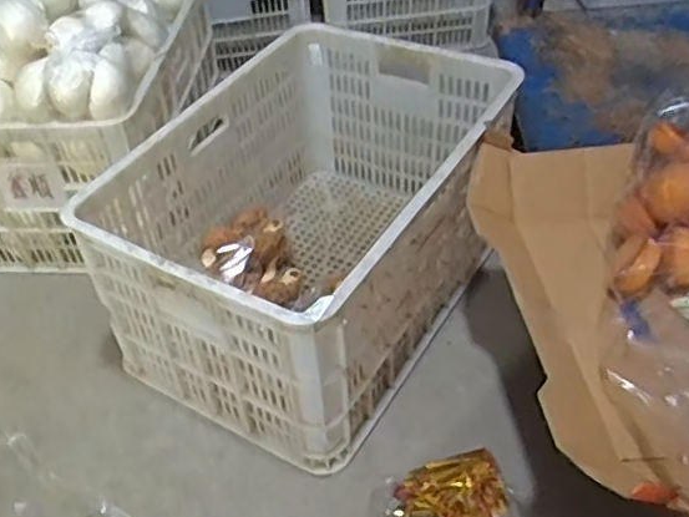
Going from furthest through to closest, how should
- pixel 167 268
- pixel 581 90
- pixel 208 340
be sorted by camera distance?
pixel 581 90 > pixel 208 340 > pixel 167 268

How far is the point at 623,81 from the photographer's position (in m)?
1.407

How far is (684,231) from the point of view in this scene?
903 millimetres

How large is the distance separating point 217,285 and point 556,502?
544 mm

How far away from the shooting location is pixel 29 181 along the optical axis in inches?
47.84

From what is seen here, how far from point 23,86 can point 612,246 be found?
0.898 meters

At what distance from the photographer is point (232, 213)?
4.269ft

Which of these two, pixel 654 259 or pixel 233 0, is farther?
pixel 233 0

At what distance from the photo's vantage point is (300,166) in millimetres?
1478

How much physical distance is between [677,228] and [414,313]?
0.356m

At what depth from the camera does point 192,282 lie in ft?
2.738

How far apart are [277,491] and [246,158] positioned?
23.23 inches

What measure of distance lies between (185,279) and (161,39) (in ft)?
2.178

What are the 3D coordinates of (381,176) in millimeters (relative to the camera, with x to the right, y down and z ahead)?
(75, -168, 1502)

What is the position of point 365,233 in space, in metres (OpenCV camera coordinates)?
(0.040, -0.048, 1.422)

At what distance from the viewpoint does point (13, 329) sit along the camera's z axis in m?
1.265

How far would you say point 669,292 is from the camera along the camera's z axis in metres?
0.917

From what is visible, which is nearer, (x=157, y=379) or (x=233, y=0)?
(x=157, y=379)

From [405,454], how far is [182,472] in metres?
0.321

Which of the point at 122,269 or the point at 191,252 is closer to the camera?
the point at 122,269

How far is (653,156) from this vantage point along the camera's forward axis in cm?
101.4

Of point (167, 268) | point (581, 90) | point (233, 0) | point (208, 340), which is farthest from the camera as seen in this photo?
point (233, 0)

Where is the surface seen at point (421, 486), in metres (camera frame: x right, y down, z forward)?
(0.100, 0.298, 0.958)
